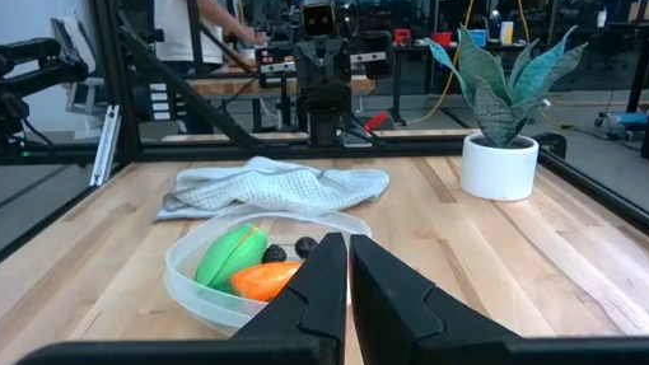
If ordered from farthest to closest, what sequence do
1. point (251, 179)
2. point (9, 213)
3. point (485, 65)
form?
point (9, 213) > point (251, 179) > point (485, 65)

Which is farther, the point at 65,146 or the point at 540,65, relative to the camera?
the point at 65,146

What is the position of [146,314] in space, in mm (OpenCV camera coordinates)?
(-158, 118, 364)

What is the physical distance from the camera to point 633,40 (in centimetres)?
402.1

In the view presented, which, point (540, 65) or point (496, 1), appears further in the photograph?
point (496, 1)

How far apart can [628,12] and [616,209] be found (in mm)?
4432

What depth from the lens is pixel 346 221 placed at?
436 millimetres

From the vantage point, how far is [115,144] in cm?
70.7

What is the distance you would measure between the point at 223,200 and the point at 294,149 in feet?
0.771

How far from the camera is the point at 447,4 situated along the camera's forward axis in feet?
13.595

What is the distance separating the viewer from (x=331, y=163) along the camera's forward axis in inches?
28.87

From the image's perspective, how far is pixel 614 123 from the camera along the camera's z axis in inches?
142.29

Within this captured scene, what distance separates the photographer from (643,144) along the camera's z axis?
3.290m

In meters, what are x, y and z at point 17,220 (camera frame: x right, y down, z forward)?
(-1.931, 0.240, 2.538)

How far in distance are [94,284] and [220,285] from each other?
0.503 ft

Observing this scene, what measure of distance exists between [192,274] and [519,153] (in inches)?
17.22

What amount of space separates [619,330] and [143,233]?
494 millimetres

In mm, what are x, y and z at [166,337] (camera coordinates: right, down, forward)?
(-130, 127, 336)

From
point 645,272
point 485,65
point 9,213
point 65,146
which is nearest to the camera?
point 645,272

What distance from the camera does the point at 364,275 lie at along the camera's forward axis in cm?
8.3

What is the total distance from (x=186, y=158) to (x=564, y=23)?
14.629 feet

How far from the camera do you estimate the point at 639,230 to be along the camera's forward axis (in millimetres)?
485
